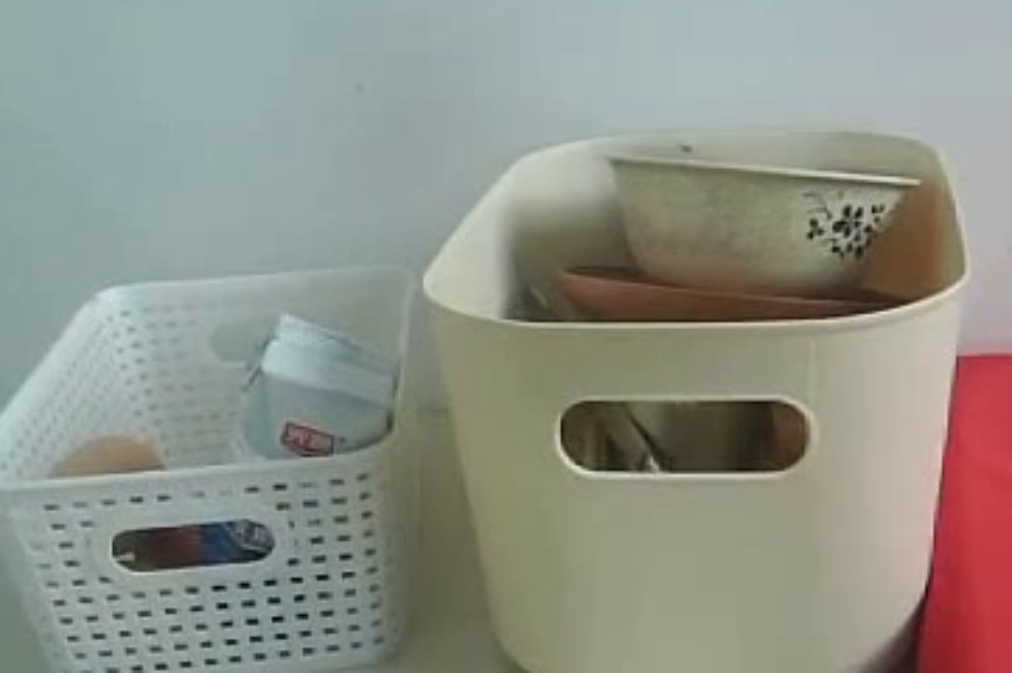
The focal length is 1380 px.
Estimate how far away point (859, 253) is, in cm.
53.2
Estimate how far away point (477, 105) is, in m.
0.649
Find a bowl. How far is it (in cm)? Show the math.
Pixel: (705, 225)
Endpoints: (624, 216), (875, 239)
Size in the image = sqrt((875 - 624)^2 + (239 - 216)^2) = 252 px
Physical size: about 9.9 cm
Distance = focal length * physical size / size in the image = 1380 * 9.9 / 252 = 54.2 cm
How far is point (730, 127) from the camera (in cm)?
64.0
